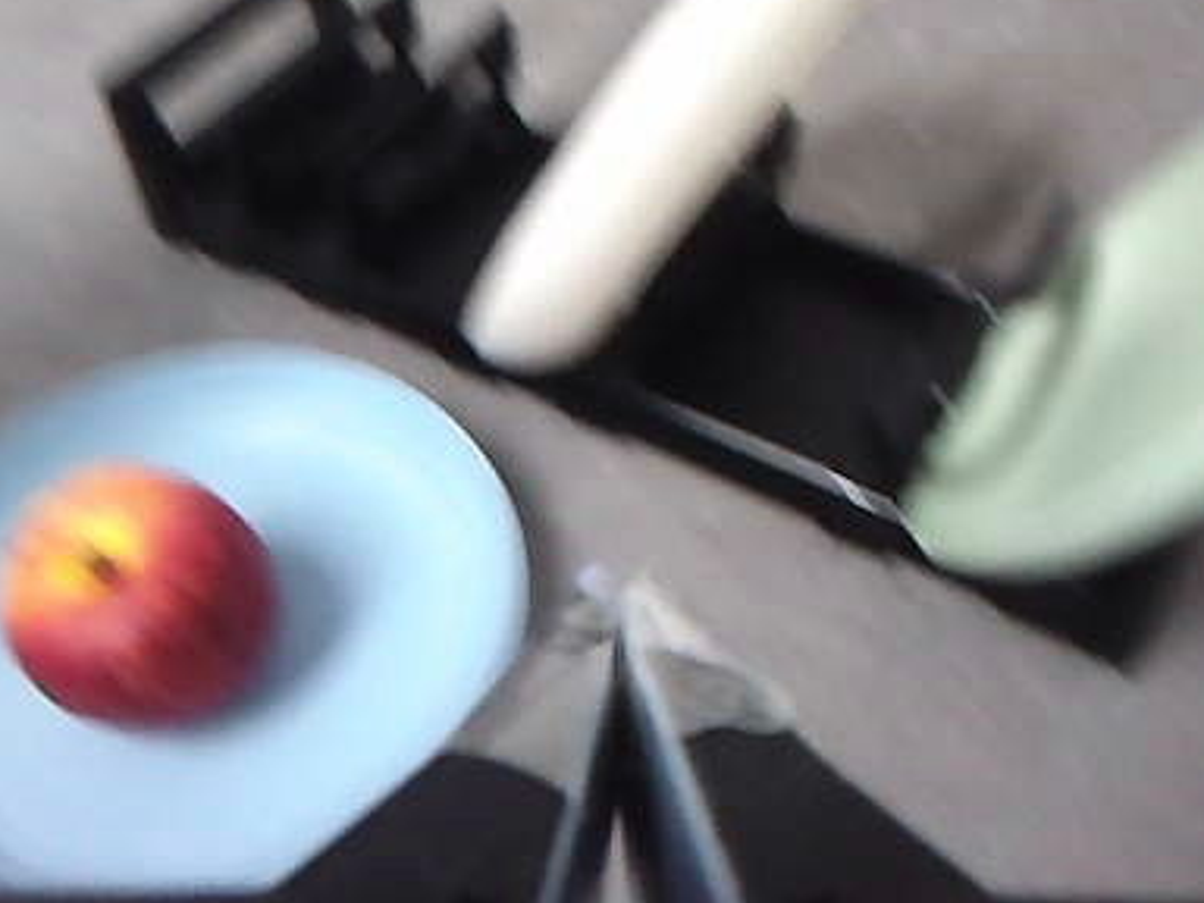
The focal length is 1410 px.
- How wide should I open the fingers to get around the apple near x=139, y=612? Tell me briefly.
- The apple near x=139, y=612: about 76 millimetres.
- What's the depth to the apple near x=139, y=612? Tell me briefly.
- Roughly 375 millimetres from the viewpoint.
